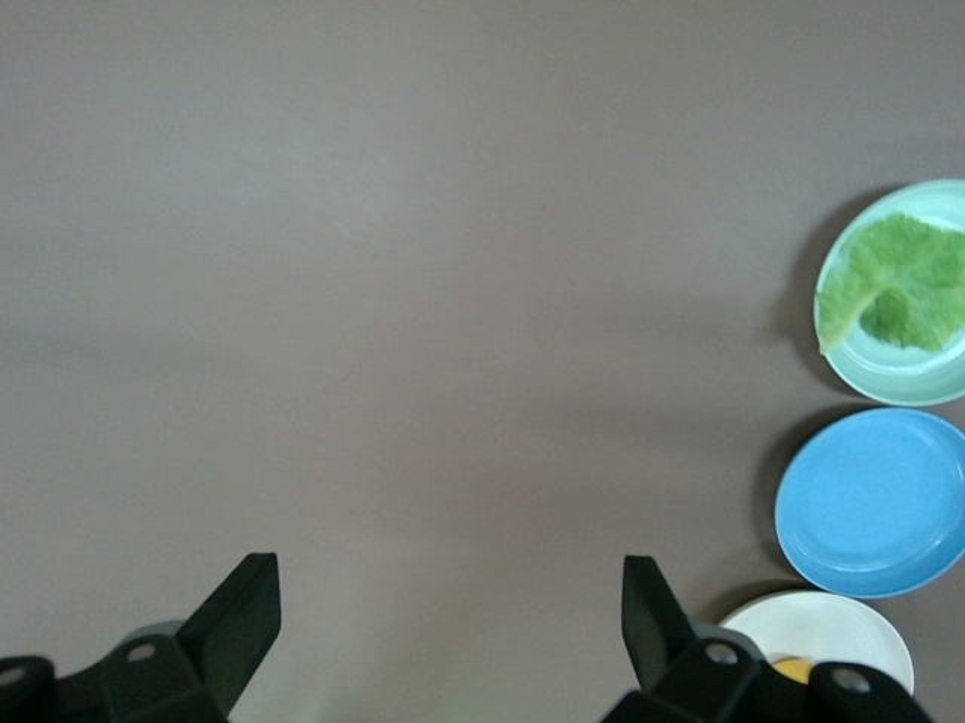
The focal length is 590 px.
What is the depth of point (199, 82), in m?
0.518
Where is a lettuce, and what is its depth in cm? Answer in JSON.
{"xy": [900, 288], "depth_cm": 52.0}
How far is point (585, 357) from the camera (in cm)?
56.1
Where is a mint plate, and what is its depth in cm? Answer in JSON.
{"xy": [891, 375], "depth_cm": 54.5}
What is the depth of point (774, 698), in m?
0.099
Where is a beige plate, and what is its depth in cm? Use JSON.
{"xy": [825, 621], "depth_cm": 60.3}
